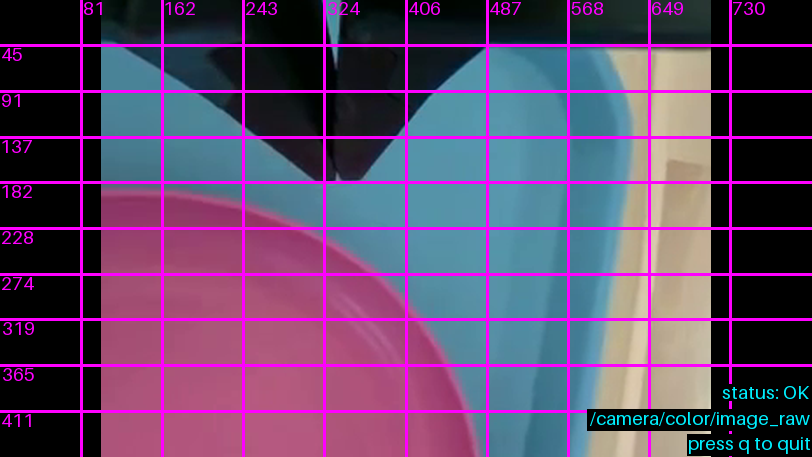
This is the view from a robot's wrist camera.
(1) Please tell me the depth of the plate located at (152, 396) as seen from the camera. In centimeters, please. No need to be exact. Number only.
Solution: 22
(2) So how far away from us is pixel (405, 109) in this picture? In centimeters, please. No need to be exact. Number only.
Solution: 7
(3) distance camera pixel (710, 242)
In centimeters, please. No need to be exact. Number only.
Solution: 32
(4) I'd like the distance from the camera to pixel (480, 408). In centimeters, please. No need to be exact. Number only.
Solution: 27
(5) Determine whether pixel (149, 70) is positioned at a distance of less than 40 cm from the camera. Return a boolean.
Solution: true
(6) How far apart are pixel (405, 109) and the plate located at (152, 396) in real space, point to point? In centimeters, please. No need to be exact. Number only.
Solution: 19
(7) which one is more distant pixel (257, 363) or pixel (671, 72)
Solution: pixel (671, 72)
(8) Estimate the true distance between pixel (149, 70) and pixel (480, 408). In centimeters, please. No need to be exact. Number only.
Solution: 21
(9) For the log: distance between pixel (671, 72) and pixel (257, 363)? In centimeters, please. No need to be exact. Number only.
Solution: 26
